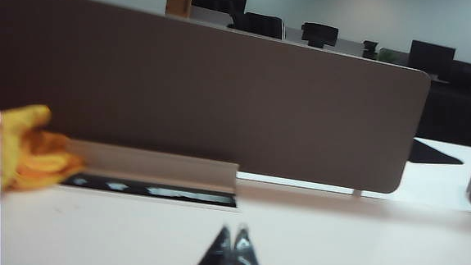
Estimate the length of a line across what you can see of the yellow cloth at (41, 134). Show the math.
Real size: about 14.9 cm
Edge pixels: (40, 105), (43, 185)
Size in pixels = sqrt((43 - 40)^2 + (185 - 105)^2) = 80 px
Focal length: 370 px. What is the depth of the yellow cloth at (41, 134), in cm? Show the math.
Distance = focal length * real size / size in pixels = 370 * 14.9 / 80 = 68.9 cm
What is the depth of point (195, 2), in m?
4.267
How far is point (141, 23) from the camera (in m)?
0.775
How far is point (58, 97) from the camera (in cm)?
78.9
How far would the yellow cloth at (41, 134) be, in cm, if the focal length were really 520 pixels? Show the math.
Distance = focal length * real size / size in pixels = 520 * 14.9 / 80 = 96.8 cm
